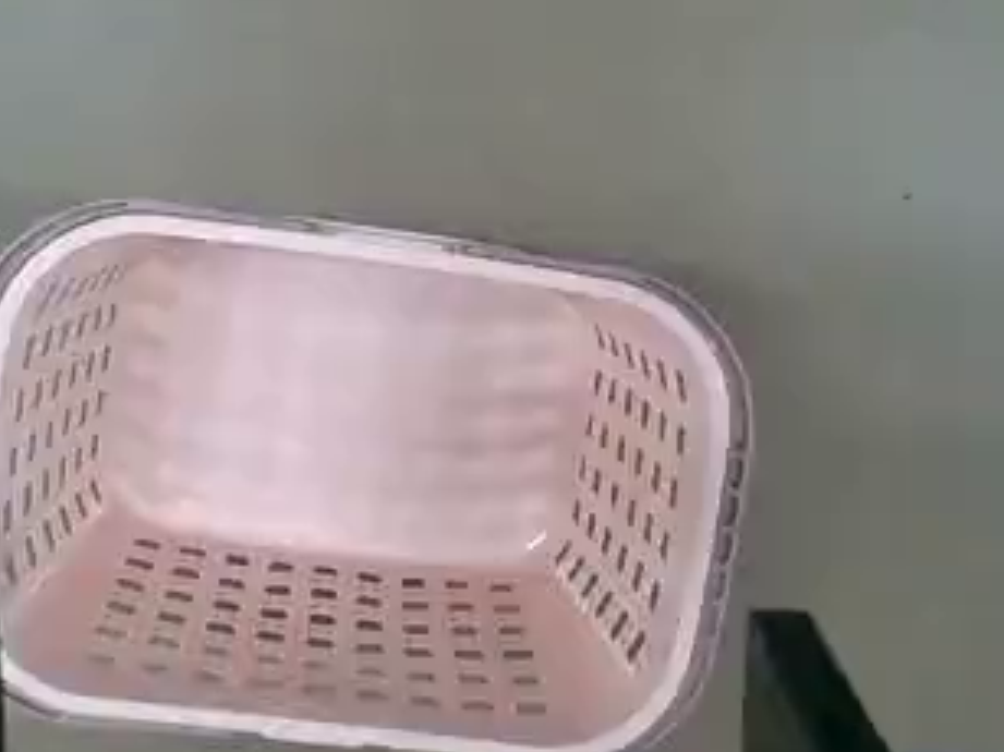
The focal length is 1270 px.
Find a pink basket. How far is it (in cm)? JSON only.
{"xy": [292, 478], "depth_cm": 64.8}
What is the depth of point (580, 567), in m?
0.611
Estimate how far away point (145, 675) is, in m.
0.505
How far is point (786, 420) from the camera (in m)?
0.672
